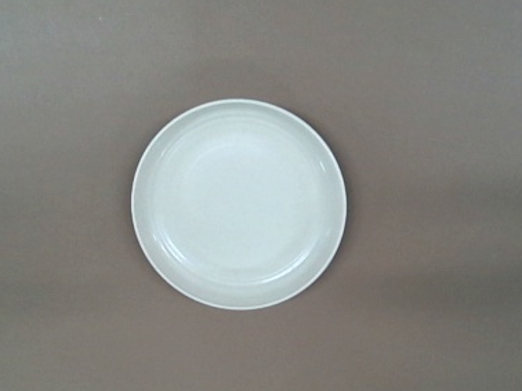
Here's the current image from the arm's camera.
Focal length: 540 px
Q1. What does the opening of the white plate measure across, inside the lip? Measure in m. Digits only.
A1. 0.188

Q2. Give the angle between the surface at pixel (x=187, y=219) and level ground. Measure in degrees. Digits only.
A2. 2

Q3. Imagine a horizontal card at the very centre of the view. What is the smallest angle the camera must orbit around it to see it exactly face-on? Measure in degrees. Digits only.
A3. 12

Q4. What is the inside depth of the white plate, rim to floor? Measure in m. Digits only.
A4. 0.019

